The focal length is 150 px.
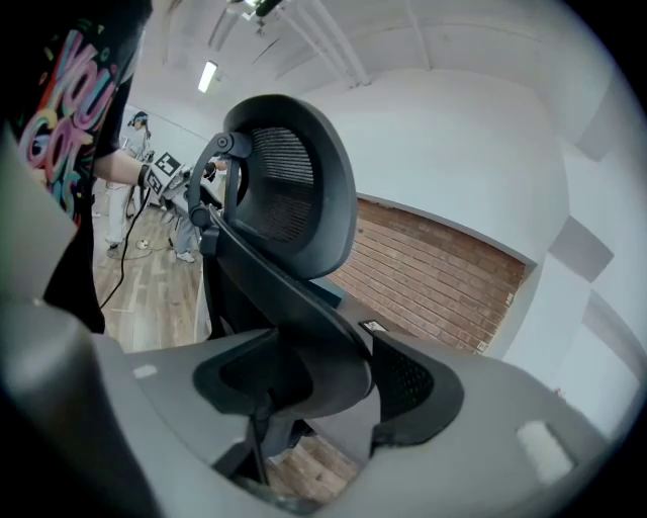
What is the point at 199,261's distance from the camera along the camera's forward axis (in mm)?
1759

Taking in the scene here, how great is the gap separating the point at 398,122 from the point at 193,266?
2682mm

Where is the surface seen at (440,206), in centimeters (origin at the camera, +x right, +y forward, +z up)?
(62.2, 69.9, 28.0)

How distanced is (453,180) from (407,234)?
41.5cm

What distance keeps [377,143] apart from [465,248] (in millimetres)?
933

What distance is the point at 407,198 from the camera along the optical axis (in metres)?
0.81

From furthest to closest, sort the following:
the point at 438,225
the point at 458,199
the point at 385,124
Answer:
the point at 385,124
the point at 438,225
the point at 458,199

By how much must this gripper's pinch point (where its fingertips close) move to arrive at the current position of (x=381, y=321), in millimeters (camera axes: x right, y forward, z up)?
(317, 690, -302)

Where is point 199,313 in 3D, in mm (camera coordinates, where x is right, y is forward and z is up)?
(-702, 674, -305)

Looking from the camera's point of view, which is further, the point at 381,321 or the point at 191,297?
the point at 191,297

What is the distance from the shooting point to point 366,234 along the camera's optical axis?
3.338 ft

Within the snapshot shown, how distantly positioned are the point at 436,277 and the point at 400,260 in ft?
0.75

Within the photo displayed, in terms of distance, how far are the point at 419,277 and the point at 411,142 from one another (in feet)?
2.94

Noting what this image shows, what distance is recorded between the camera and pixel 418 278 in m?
0.80

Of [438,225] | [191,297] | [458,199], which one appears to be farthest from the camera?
[191,297]

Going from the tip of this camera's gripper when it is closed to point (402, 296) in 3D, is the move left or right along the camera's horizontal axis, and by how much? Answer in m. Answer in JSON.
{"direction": "right", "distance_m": 0.459}

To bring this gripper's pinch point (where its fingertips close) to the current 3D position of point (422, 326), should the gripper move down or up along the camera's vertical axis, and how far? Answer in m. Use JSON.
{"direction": "down", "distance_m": 0.337}

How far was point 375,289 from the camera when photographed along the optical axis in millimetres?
934

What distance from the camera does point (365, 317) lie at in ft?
2.47

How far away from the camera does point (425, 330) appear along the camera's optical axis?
2.409 feet

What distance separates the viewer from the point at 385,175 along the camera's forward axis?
89.7 centimetres

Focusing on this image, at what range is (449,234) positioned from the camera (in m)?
0.73

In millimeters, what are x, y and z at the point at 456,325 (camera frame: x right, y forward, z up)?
(709, 644, -367)

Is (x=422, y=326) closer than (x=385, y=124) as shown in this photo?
Yes

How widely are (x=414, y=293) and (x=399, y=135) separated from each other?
108.7 cm

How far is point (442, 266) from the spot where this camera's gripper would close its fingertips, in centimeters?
90.7

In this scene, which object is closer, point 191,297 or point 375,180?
point 375,180
